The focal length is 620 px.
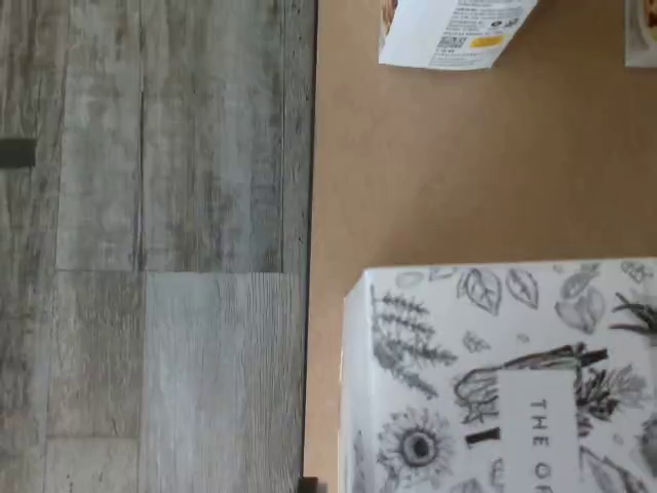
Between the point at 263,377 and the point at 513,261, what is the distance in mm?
163

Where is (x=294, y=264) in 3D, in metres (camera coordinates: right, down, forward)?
(-0.027, 0.004, 0.380)

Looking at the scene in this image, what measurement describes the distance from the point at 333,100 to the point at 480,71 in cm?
7.7

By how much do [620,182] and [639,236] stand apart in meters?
0.029

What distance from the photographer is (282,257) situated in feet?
1.248

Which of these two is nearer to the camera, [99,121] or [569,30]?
[569,30]

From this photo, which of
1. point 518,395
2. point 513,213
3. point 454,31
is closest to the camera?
point 518,395

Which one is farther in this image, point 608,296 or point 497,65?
point 497,65

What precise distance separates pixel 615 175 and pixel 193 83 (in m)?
0.251

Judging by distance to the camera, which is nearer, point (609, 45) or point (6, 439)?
point (609, 45)

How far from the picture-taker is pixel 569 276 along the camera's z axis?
126 mm

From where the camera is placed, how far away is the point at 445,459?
0.397 ft

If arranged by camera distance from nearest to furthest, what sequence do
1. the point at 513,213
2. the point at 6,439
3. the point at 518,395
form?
the point at 518,395 → the point at 513,213 → the point at 6,439

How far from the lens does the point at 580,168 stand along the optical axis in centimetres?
31.6

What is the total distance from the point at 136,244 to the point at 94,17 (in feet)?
0.477

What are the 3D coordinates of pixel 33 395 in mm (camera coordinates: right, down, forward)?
(-178, 81, 364)

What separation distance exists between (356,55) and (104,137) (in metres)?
0.169

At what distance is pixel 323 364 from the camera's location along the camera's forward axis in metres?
0.303

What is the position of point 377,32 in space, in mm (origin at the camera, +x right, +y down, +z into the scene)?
(21, -115, 319)

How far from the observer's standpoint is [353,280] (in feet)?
1.007

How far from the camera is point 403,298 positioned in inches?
4.98

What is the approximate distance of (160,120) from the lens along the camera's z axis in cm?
38.5

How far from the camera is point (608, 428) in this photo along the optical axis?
122 mm
